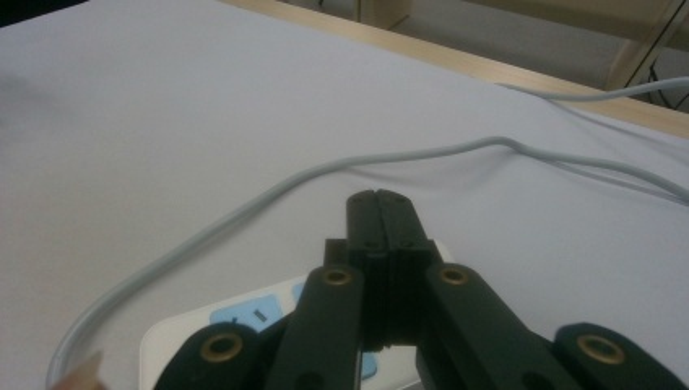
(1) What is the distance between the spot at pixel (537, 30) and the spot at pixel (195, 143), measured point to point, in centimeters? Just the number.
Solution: 174.1
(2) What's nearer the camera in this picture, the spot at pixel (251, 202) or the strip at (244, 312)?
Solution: strip at (244, 312)
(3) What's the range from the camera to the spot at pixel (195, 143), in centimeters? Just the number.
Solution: 31.1
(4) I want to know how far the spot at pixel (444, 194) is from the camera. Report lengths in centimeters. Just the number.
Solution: 27.2
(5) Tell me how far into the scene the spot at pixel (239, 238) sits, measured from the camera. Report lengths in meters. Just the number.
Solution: 0.242
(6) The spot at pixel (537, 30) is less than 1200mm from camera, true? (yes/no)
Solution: no
